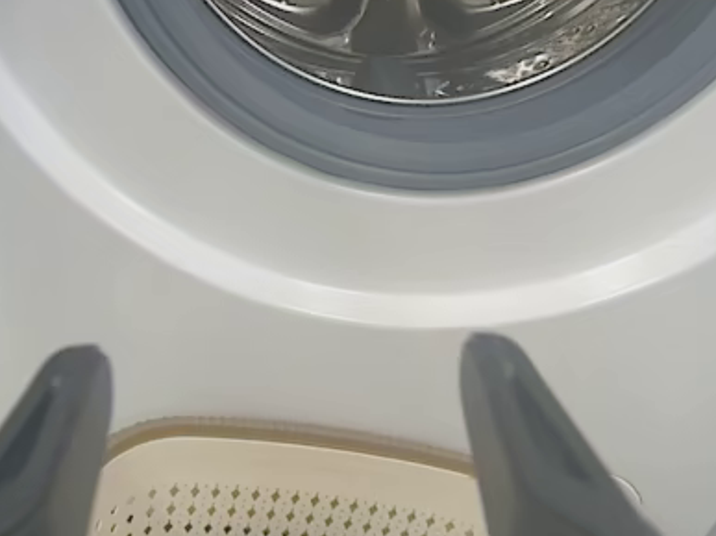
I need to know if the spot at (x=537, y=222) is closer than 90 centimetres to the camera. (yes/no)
yes
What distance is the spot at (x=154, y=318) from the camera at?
roughly 47.5 centimetres
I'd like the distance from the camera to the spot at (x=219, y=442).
roughly 51.2 centimetres
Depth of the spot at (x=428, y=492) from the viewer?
roughly 54.2 centimetres
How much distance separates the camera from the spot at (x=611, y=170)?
roughly 45.5 centimetres
